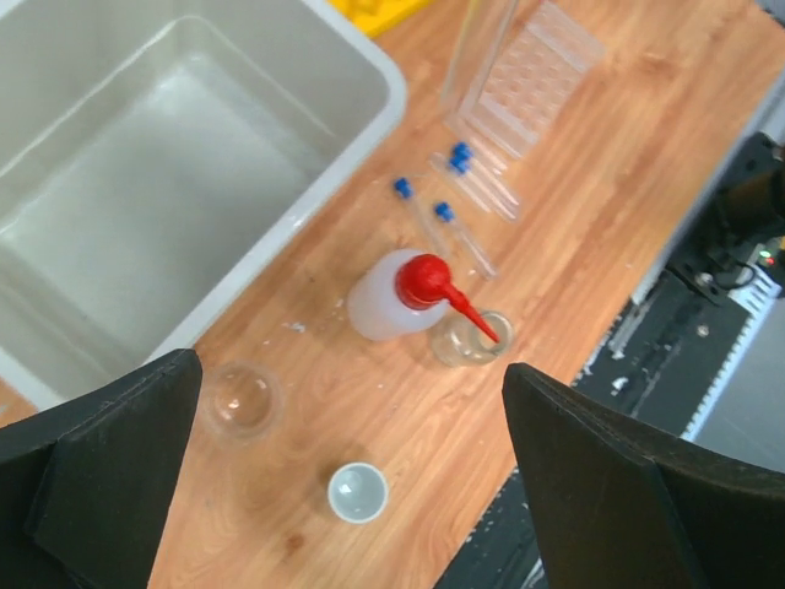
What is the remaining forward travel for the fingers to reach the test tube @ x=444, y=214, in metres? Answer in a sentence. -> For the fingertips to be even with the test tube @ x=444, y=214, the arm must advance 0.287 metres.
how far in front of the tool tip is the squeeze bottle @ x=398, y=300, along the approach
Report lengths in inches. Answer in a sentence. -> The axial distance from the jaws to the squeeze bottle @ x=398, y=300 is 5.6 inches.
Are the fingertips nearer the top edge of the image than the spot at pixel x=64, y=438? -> Yes.
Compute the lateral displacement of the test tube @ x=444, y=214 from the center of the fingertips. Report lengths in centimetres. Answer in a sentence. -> The horizontal offset in the image from the tool tip to the test tube @ x=444, y=214 is 7.9 centimetres to the right.
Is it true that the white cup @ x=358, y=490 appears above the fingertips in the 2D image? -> No.
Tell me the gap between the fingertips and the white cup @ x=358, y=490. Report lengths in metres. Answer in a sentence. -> The white cup @ x=358, y=490 sits 0.295 metres from the gripper's fingertips.
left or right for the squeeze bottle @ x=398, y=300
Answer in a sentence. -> With the gripper as reference, the squeeze bottle @ x=398, y=300 sits to the right.
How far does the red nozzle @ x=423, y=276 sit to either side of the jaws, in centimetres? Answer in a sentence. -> The horizontal offset in the image from the tool tip to the red nozzle @ x=423, y=276 is 4.2 centimetres to the right.
